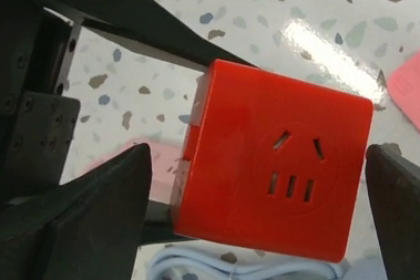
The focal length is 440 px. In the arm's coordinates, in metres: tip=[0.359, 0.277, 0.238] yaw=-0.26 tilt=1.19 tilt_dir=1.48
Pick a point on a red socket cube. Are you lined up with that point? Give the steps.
Red socket cube: pixel (275, 163)
Going straight down, the gripper lands at: (257, 155)
Offset right in the image ~ 0.008 m
Offset up in the image ~ -0.004 m
Image right, in the arm's axes = (cos(yaw), sin(yaw)) = (cos(-0.26), sin(-0.26)) = (0.966, -0.257)
Image up, in the arm's axes = (-sin(yaw), cos(yaw)) = (0.257, 0.966)
Move = offset right * image right + offset up * image up = 0.008 * (0.966, -0.257) + (-0.004) * (0.257, 0.966) = (0.007, -0.006) m
New position = tip + move = (0.359, 0.277) + (0.007, -0.006) = (0.366, 0.271) m
Length of the move = sqrt(0.007**2 + (-0.006)**2) = 0.009 m
Lined up (within 0.02 m)? 0.009 < 0.02, so yes
